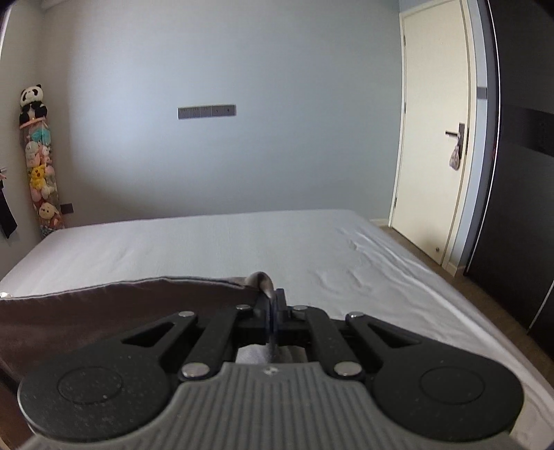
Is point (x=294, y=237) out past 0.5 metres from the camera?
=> Yes.
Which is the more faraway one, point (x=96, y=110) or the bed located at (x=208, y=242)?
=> The farther one is point (x=96, y=110).
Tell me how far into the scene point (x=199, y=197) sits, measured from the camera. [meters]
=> The camera is 1.99 metres from point (x=199, y=197).
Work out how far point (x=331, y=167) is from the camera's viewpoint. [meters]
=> 2.09 metres or so.
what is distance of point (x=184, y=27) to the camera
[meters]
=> Depth: 1.45 metres.
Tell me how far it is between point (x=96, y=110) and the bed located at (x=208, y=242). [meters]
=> Estimated: 1.62 metres.
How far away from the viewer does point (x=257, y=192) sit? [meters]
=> Its depth is about 2.06 metres.
